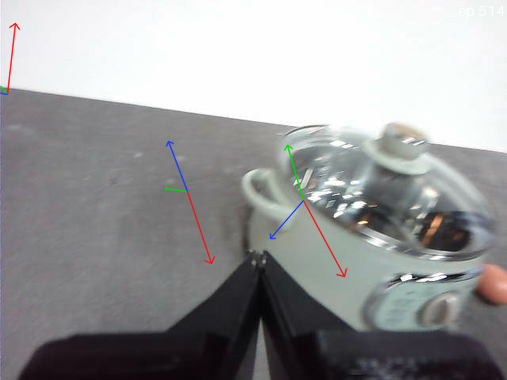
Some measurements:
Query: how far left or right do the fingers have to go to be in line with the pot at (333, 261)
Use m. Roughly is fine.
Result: The sideways correction needed to align the end effector with the pot at (333, 261) is 0.06 m to the right.
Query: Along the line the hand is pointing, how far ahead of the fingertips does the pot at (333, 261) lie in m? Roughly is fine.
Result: For the fingertips to be even with the pot at (333, 261), the arm must advance 0.16 m.
